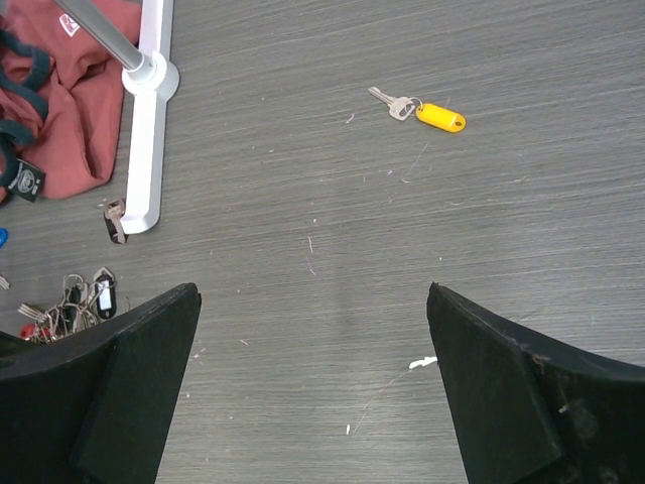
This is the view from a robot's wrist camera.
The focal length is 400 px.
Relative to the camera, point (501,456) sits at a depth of nine centimetres.
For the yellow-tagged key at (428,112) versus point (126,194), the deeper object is point (126,194).
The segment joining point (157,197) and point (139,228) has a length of four centimetres.
